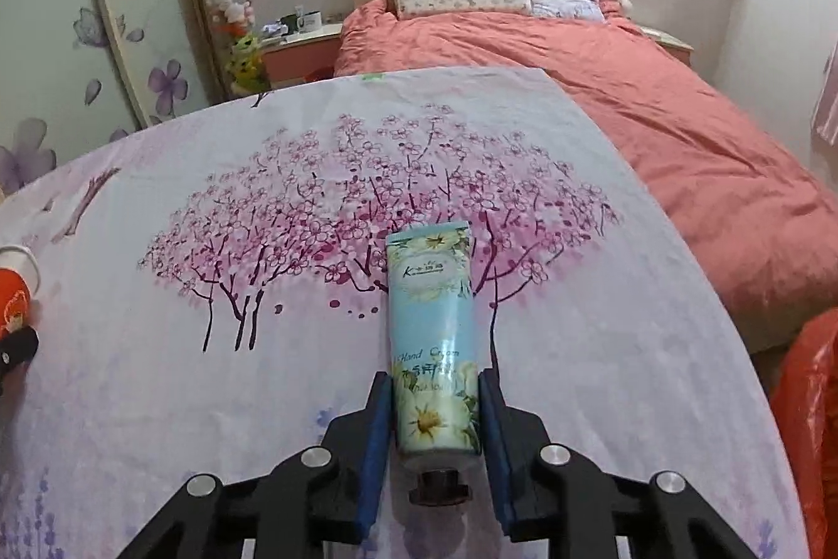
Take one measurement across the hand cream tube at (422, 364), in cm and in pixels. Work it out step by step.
True size ≈ 2.6 cm
Edges: (391, 366), (475, 362)
Size in the image = sqrt((475 - 391)^2 + (366 - 362)^2) = 84 px
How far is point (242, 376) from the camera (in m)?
0.131
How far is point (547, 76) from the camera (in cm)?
31.0
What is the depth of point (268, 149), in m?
0.236
